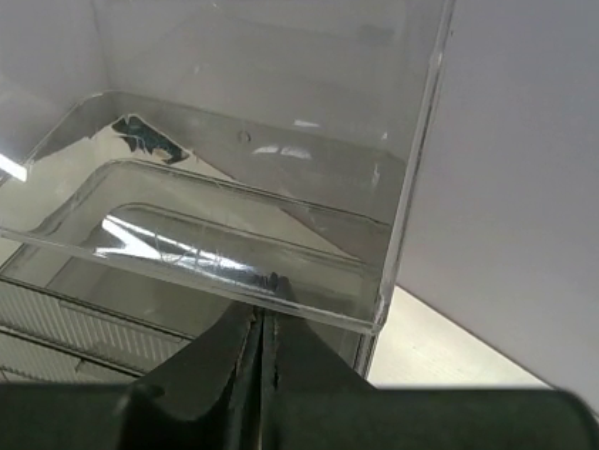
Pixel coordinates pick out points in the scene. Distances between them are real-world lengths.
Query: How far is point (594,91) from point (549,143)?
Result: Roughly 4.2 cm.
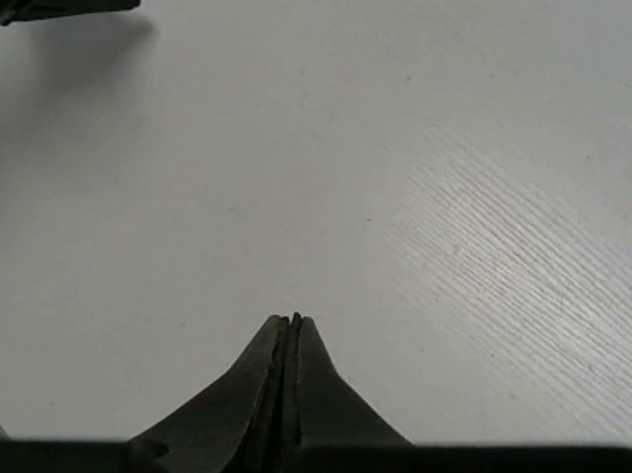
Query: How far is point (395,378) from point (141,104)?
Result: Roughly 25.8 cm.
